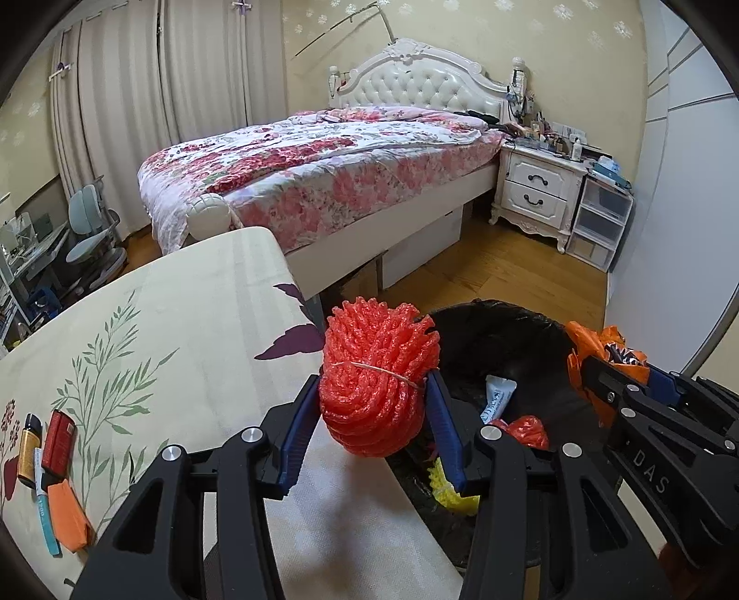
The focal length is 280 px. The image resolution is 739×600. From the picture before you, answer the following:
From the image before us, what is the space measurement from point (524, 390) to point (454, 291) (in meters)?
0.93

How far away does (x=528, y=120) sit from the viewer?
4.518 feet

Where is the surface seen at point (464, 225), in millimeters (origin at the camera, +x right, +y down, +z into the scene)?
(587, -529, 1656)

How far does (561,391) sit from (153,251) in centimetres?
250.2

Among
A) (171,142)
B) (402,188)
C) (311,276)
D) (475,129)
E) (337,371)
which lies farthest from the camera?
(171,142)

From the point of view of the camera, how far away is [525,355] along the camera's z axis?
30.5cm

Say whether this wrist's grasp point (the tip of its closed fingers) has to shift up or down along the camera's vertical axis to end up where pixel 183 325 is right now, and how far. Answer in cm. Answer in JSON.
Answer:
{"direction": "up", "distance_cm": 2.2}

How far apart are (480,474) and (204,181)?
27.97 inches

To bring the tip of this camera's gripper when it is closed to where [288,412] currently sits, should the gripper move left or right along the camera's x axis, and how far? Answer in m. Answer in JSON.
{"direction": "left", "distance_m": 0.027}

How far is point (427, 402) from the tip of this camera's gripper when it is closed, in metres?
0.03

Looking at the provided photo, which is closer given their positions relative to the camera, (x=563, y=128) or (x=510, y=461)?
(x=510, y=461)

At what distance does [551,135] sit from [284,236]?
1.78m

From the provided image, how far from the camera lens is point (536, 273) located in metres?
1.29

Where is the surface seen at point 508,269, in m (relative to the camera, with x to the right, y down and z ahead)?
(0.697, -0.205, 1.309)

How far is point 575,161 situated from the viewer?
1.16 m

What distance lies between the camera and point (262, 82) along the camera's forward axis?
2095 mm

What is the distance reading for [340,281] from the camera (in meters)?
0.95

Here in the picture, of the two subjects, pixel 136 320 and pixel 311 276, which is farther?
pixel 311 276

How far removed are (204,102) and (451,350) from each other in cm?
301.1

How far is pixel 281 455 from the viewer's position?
0.07 metres

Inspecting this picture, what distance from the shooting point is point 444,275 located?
128.4 centimetres

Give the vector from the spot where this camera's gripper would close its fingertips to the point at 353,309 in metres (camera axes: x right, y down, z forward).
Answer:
(-0.008, -0.035, 0.006)

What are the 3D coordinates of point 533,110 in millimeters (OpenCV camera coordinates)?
(1106, -1364, 1328)

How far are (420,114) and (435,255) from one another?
0.88 m

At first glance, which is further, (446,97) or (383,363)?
(446,97)

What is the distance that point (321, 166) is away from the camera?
0.65 metres

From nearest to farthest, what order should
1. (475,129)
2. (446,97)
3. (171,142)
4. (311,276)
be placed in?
1. (311,276)
2. (475,129)
3. (446,97)
4. (171,142)
